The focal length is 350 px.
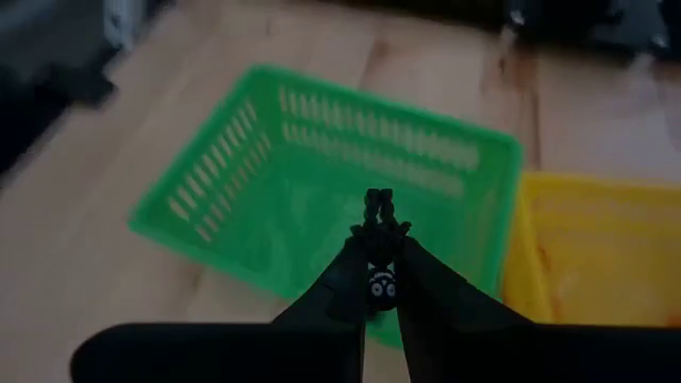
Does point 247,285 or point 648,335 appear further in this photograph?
point 247,285

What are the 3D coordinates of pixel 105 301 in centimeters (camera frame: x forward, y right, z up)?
(18.4, -12.7, -5.8)

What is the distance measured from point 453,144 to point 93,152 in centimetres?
23.3

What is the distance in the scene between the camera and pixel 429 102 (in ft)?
0.861

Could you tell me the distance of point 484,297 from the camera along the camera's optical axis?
0.067m

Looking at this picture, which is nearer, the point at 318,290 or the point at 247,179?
the point at 318,290

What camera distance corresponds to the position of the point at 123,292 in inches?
7.33

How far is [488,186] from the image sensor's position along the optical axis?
17.6 cm

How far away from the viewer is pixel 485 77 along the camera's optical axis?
278mm

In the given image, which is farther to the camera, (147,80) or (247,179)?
(147,80)

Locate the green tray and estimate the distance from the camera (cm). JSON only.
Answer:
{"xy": [320, 176], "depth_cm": 22.4}

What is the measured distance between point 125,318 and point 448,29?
32.4cm

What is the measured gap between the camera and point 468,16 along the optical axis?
1.005 ft

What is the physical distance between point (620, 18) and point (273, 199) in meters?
0.315

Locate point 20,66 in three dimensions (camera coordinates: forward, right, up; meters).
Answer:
(0.258, -0.242, 0.095)

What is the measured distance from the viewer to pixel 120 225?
0.675 ft

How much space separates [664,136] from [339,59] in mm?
249

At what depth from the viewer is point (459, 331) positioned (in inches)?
2.23
